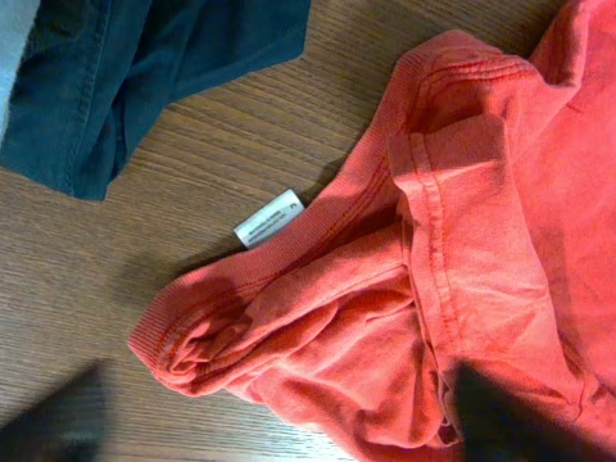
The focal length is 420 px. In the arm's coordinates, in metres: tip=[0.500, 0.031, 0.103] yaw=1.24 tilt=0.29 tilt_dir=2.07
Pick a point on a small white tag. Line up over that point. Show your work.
Small white tag: at (271, 218)
Spot straight below the gripper: (237, 250)
Offset right in the picture ~ 0.016 m
Offset up in the picture ~ 0.014 m
Picture right, in the arm's axes = (cos(yaw), sin(yaw)) = (cos(1.24), sin(1.24)) = (0.325, 0.946)
Picture up, in the arm's axes = (-sin(yaw), cos(yaw)) = (-0.946, 0.325)
Move = offset right * picture right + offset up * picture up = 0.016 * (0.325, 0.946) + 0.014 * (-0.946, 0.325) = (-0.008, 0.020) m
Target = tip + move = (0.500, 0.031) + (-0.008, 0.020) = (0.492, 0.051) m
Length of the move = sqrt((-0.008)**2 + 0.020**2) = 0.022 m
Already lined up (within 0.02 m)? 0.022 >= 0.02, so no
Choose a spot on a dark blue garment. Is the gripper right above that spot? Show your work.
Dark blue garment: at (122, 55)
Spot straight below the gripper: (237, 250)
Offset right in the picture ~ -0.040 m
Offset up in the picture ~ 0.079 m
Picture right, in the arm's axes = (cos(yaw), sin(yaw)) = (cos(1.24), sin(1.24)) = (0.325, 0.946)
Picture up, in the arm's axes = (-sin(yaw), cos(yaw)) = (-0.946, 0.325)
Move = offset right * picture right + offset up * picture up = -0.040 * (0.325, 0.946) + 0.079 * (-0.946, 0.325) = (-0.088, -0.012) m
Target = tip + move = (0.500, 0.031) + (-0.088, -0.012) = (0.412, 0.019) m
Length of the move = sqrt((-0.088)**2 + (-0.012)**2) = 0.089 m
Lined up (within 0.02 m)? 0.089 >= 0.02, so no
